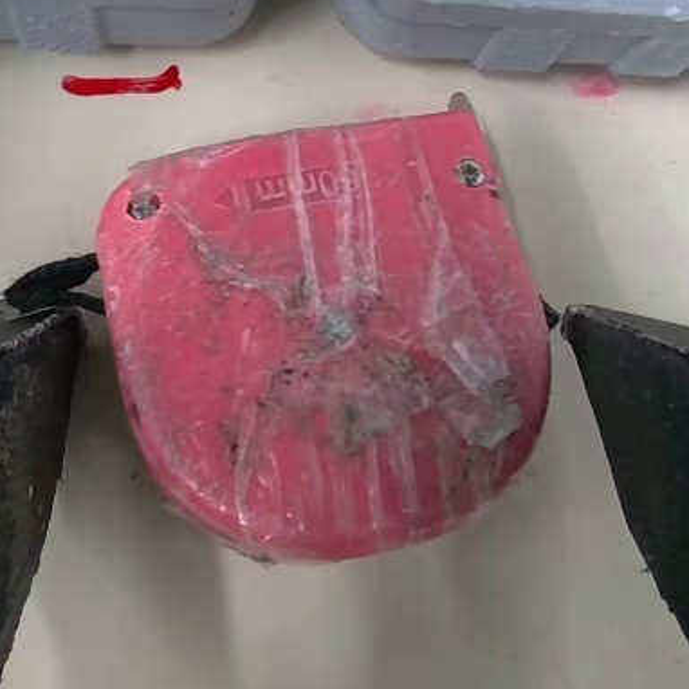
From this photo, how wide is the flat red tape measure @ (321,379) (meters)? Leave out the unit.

0.054

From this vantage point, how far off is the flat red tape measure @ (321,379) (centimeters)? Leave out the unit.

8.4

